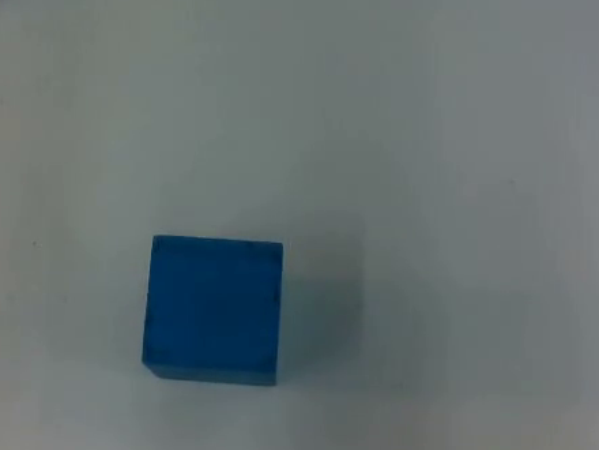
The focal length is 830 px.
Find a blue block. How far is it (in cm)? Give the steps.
Location: (213, 319)
Edge pixels: (147, 305), (280, 314)
Size in pixels = sqrt((280 - 147)^2 + (314 - 305)^2) = 133 px
True size ≈ 5.0 cm
Depth = focal length * true size / size in pixels = 830 * 5.0 / 133 = 31.2 cm
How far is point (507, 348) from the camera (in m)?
0.35
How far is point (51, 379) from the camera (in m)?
0.36
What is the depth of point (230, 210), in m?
0.37
